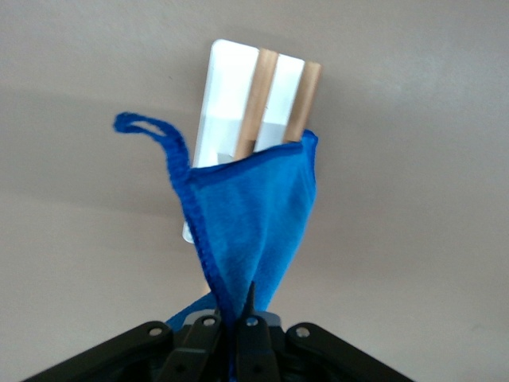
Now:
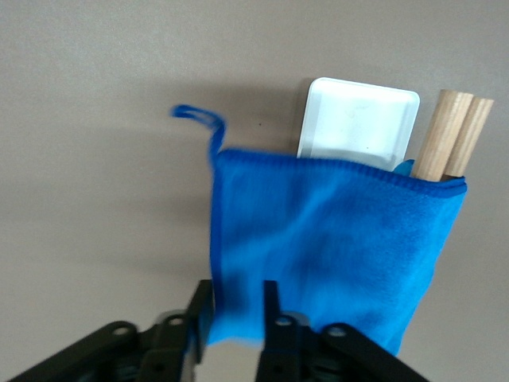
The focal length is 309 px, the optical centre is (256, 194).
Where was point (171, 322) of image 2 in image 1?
on the gripper
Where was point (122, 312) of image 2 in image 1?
[50, 234]
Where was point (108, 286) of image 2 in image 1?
[36, 210]
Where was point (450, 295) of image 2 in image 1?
[347, 251]
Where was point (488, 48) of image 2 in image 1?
[377, 30]
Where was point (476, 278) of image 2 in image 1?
[371, 238]
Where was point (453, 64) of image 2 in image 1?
[346, 41]
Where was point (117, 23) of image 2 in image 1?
out of view
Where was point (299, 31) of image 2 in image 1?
out of view
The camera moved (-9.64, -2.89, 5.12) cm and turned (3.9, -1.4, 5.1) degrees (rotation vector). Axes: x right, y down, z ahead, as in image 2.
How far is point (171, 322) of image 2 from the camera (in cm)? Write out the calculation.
In image 1: it moves with the camera, so can't triangulate
Depth ≈ 11.9 cm
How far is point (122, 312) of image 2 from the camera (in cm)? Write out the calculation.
In image 1: (50, 234)
Lens distortion: small
Without the rotation = (50, 234) rotated by (-3.9, 1.4, -5.1) degrees = (63, 273)
Disparity in x = 63 - 122 = -59 px
Pixels from centre = 63 - 256 = -193 px
Depth = (focal length · move right - pixels from centre · move ahead) / disparity = (309 · (-9.64) - (-193) · 5.12) / (-59) = (-2978.76 - (-988.16)) / (-59) = -1990.6 / (-59) = 33.7 cm
